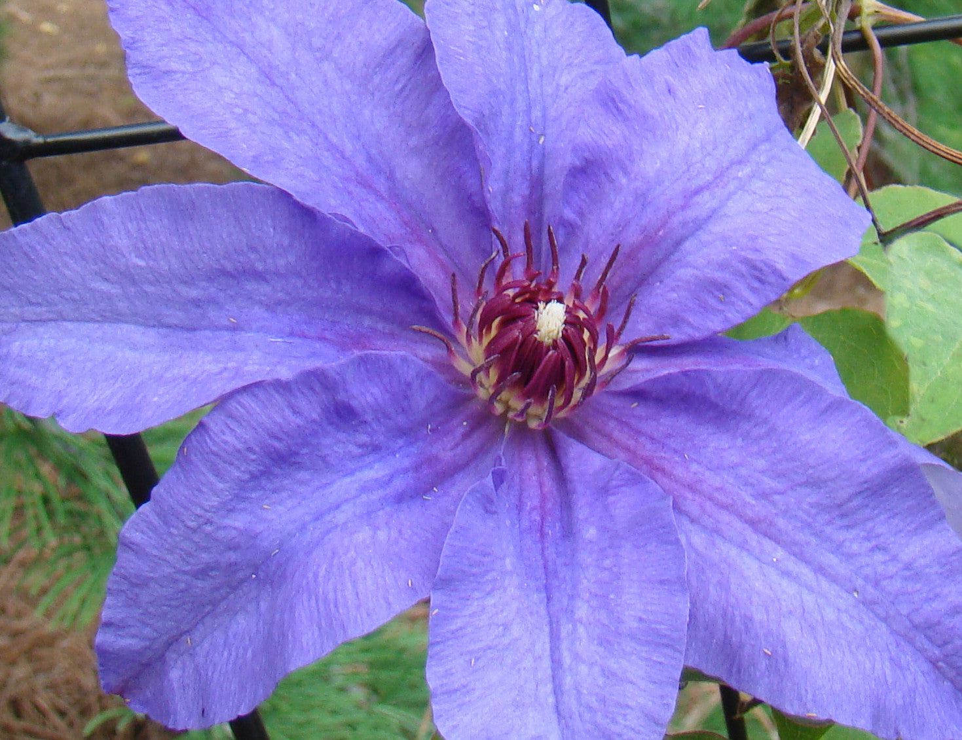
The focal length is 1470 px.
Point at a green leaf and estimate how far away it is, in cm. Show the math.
Pixel: (864, 358)
Endpoints: (826, 311), (907, 412)
Apparent size = sqrt((907 - 826)^2 + (412 - 311)^2) = 129 px
Actual size: about 2.3 cm
Distance = focal length * actual size / apparent size = 1470 * 2.3 / 129 = 26.2 cm
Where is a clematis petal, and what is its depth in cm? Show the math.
Pixel: (287, 531)
Endpoints: (108, 690), (451, 387)
Apparent size = sqrt((451 - 108)^2 + (690 - 387)^2) = 458 px
Actual size: about 6.4 cm
Distance = focal length * actual size / apparent size = 1470 * 6.4 / 458 = 20.5 cm
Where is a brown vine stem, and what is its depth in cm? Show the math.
Pixel: (871, 112)
Endpoints: (852, 196), (864, 17)
Apparent size = sqrt((864 - 852)^2 + (196 - 17)^2) = 179 px
Actual size: about 3.4 cm
Distance = focal length * actual size / apparent size = 1470 * 3.4 / 179 = 27.9 cm
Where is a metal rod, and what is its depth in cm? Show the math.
Pixel: (133, 465)
Endpoints: (120, 434), (147, 500)
Apparent size = sqrt((147 - 120)^2 + (500 - 434)^2) = 71 px
Actual size: about 1.4 cm
Distance = focal length * actual size / apparent size = 1470 * 1.4 / 71 = 29.0 cm
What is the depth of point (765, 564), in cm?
21.5
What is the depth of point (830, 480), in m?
0.217
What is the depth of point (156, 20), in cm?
21.8
